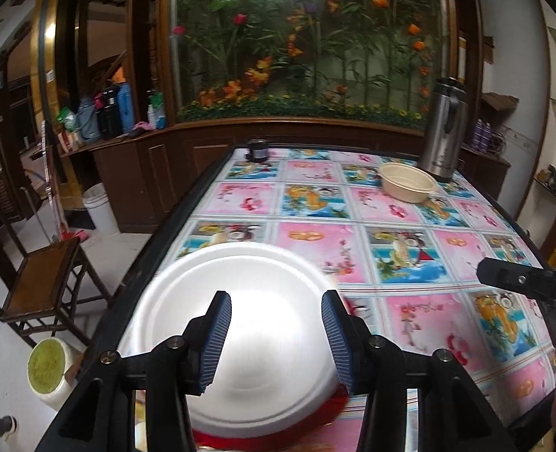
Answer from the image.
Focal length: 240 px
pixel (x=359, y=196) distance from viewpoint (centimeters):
48.1
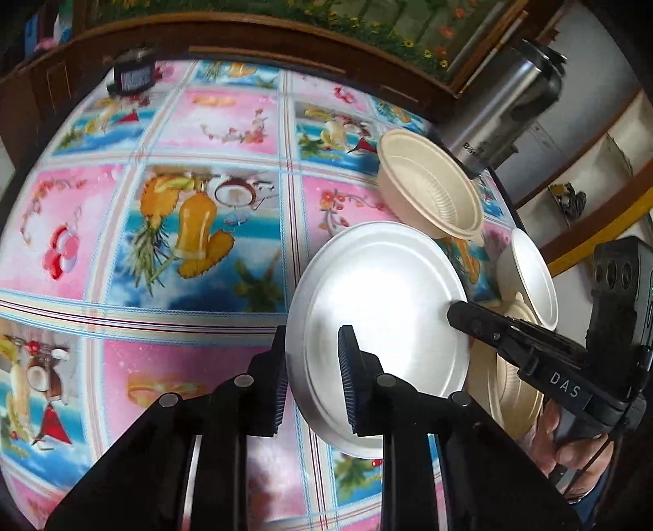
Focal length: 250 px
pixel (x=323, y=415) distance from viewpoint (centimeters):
9.8
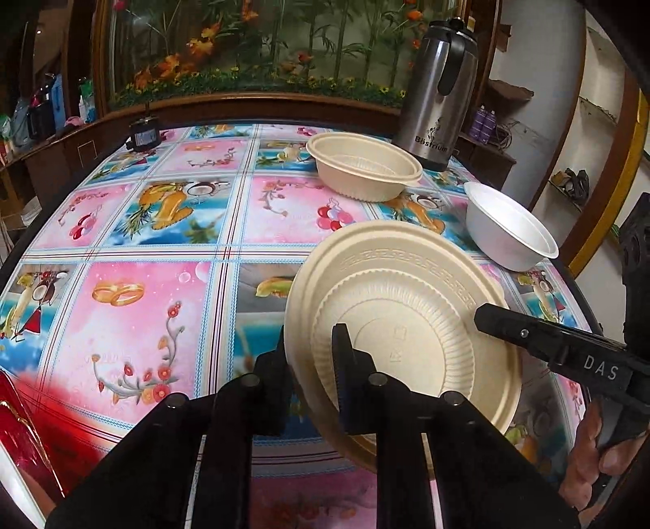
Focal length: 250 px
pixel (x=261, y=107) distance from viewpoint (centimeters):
95.6
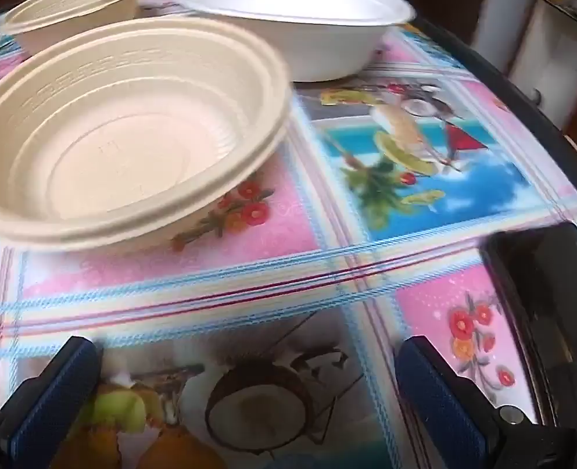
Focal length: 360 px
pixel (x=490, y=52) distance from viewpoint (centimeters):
122.9
